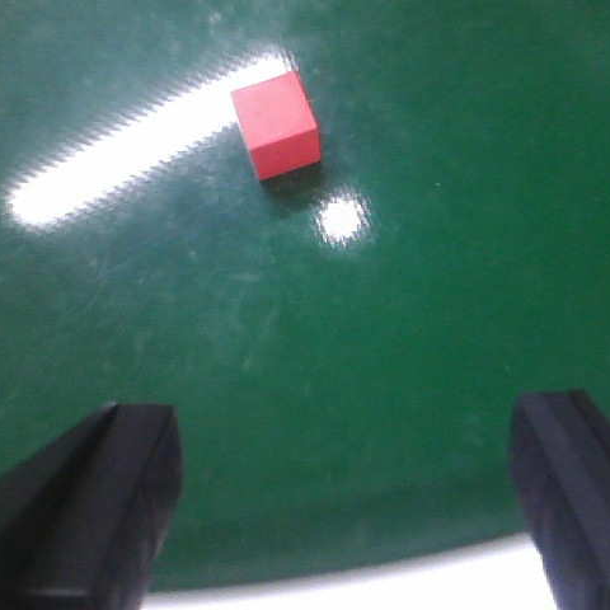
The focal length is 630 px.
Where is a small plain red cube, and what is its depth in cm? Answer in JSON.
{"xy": [275, 123], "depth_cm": 29.8}
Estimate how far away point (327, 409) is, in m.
0.293
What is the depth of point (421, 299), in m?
0.308
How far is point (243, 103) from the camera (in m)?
0.301
